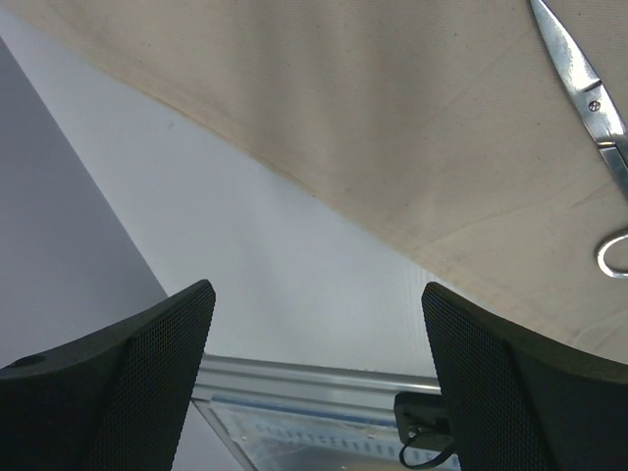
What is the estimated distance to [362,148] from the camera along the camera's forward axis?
16.6 centimetres

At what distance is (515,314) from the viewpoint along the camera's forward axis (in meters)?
0.204

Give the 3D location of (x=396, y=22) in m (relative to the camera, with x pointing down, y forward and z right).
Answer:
(-0.075, 0.132, 0.027)

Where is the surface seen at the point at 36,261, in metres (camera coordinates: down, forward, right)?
(0.015, 0.242, -0.182)

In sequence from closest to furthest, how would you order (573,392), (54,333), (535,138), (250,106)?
1. (573,392)
2. (535,138)
3. (250,106)
4. (54,333)

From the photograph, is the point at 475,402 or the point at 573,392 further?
the point at 475,402

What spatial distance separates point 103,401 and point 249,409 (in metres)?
0.318

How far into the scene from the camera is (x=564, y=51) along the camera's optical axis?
0.126 m

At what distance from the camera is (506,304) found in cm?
20.1

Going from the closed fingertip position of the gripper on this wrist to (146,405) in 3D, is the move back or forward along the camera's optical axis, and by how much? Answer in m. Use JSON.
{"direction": "back", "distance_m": 0.057}

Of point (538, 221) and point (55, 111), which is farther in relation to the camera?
point (55, 111)

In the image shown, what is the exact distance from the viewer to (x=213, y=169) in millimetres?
197

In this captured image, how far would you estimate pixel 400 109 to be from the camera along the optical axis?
0.496 feet

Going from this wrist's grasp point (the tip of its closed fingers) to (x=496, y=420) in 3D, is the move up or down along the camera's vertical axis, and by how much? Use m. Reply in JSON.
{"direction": "down", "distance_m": 0.021}

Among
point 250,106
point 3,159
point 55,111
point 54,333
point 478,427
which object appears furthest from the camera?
point 54,333

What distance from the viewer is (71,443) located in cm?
6.5

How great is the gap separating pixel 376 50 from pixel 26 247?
0.782 feet

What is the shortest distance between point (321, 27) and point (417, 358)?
0.208 metres

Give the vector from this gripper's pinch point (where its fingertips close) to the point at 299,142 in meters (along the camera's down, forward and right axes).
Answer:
(-0.063, 0.023, -0.008)

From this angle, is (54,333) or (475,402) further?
(54,333)

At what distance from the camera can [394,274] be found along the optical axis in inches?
8.31

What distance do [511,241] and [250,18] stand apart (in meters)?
0.147

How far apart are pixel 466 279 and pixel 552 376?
0.135 meters

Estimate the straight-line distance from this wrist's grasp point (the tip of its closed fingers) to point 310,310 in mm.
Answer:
107

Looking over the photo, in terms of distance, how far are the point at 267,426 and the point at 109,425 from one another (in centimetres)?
33.8

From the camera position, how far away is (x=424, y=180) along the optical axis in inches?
6.62

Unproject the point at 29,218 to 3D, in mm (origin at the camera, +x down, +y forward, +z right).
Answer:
(-13, 238, -183)
